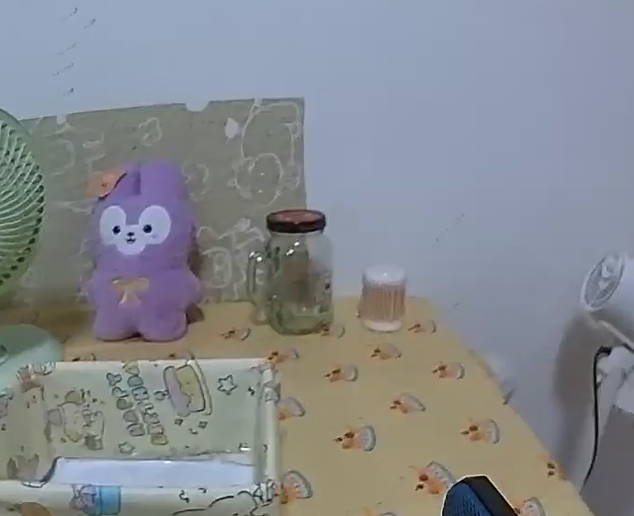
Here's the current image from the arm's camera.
Estimate the distance from the camera to pixel [5, 402]. I need it in cm. Answer in a sentence. -> In this image, the depth of pixel [5, 402] is roughly 34.7 centimetres.
What distance separates pixel [110, 285] from the camera? I need it in cm. Answer in a sentence. -> Pixel [110, 285] has a depth from the camera of 66.1 centimetres.
Camera-wise, pixel [464, 490] or pixel [71, 475], which is closer? Answer in a sentence. -> Comparing pixel [464, 490] and pixel [71, 475], the smaller distance from the camera belongs to pixel [464, 490].
Determine whether pixel [51, 435] or pixel [209, 272] is closer to the camera. Answer in a sentence. -> From the camera's viewpoint, the closer of pixel [51, 435] and pixel [209, 272] is pixel [51, 435].
How far does pixel [420, 159] lie from the point of view of this shot? I need it in cm. Answer in a sentence. -> Pixel [420, 159] has a depth from the camera of 79.2 centimetres.
How far is pixel [420, 159] away from pixel [51, 435]? I need it in cm. Answer in a sentence. -> Pixel [51, 435] lies at a distance from pixel [420, 159] of about 59.9 centimetres.
